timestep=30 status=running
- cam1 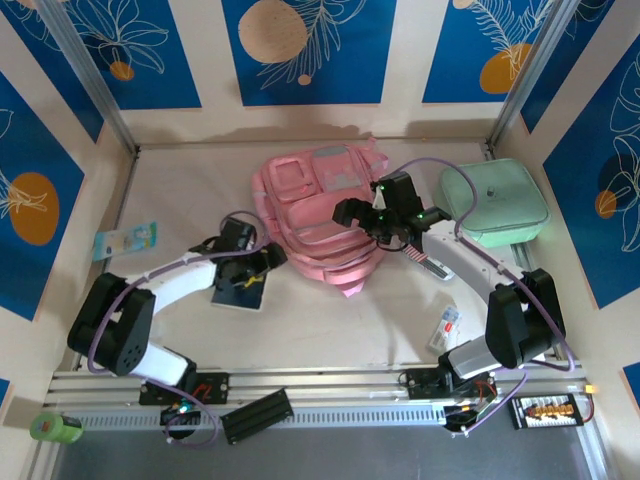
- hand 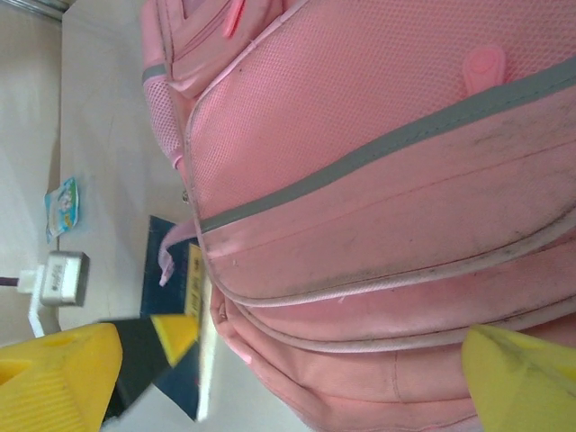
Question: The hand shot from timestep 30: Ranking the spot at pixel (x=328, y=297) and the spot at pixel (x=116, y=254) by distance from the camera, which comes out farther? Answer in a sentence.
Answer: Comparing how far the spot at pixel (x=328, y=297) and the spot at pixel (x=116, y=254) are from the camera, the farther is the spot at pixel (x=116, y=254).

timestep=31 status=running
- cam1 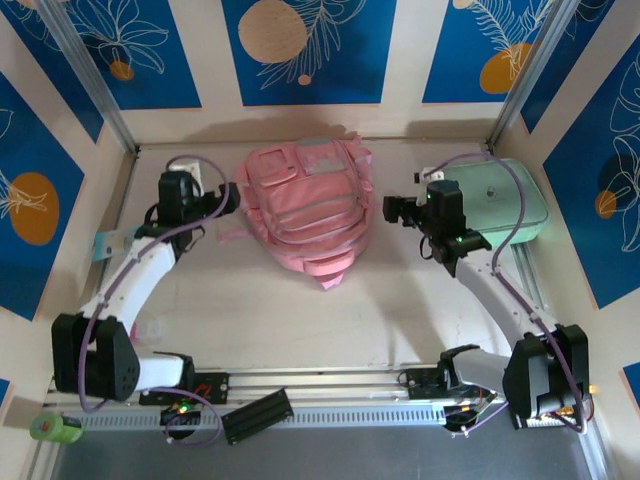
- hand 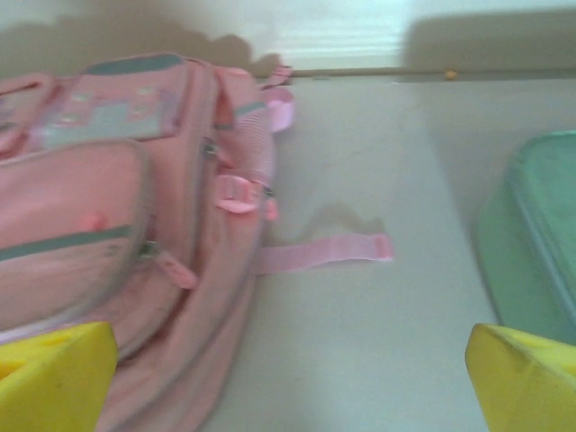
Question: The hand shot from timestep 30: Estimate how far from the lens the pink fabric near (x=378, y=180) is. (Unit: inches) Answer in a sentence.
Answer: Measured from the camera, the pink fabric near (x=378, y=180) is 5.6 inches away.

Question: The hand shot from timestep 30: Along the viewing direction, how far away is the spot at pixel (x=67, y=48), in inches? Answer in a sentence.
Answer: The z-distance from the camera to the spot at pixel (x=67, y=48) is 24.2 inches.

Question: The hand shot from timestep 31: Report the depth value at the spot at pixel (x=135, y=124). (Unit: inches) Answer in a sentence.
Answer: The range from the camera to the spot at pixel (x=135, y=124) is 11.7 inches.

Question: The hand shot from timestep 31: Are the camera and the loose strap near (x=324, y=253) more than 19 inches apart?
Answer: no

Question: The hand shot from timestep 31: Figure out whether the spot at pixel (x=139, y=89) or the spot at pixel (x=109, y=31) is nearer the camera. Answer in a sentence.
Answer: Comparing the spot at pixel (x=109, y=31) with the spot at pixel (x=139, y=89), the nearer to the camera is the spot at pixel (x=139, y=89).

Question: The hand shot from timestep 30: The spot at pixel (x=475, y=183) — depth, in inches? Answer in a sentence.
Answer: The depth at the spot at pixel (x=475, y=183) is 4.6 inches.

